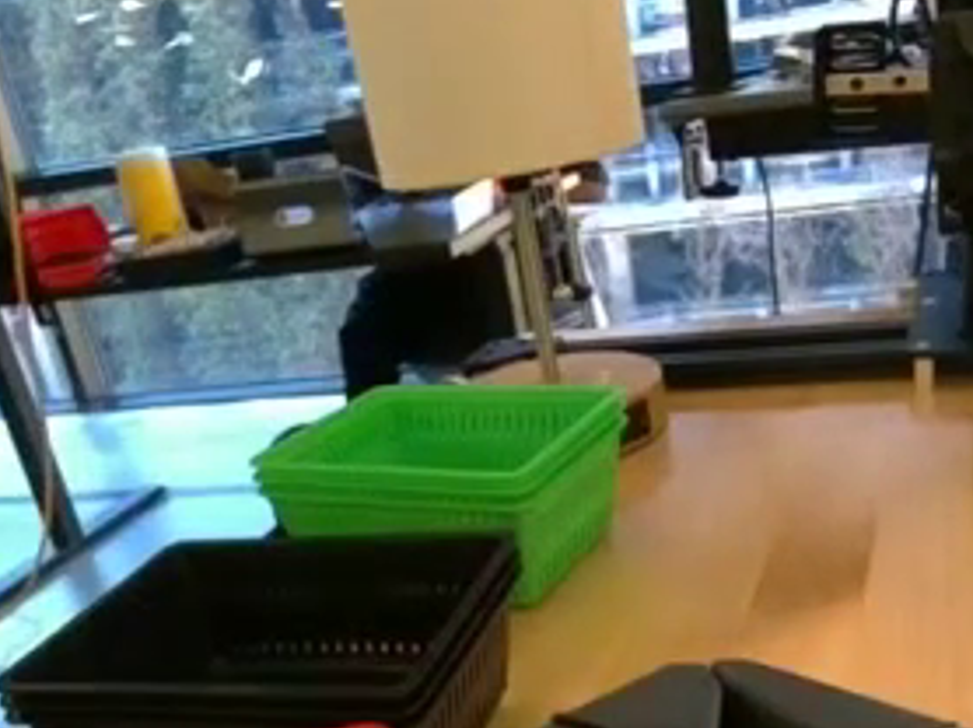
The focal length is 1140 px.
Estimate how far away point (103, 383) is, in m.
4.416
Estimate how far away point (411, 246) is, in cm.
209.6
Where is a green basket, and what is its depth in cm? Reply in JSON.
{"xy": [446, 474], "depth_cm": 48.3}
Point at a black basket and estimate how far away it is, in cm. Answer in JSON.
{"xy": [260, 645], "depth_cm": 46.6}
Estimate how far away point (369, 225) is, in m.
2.144
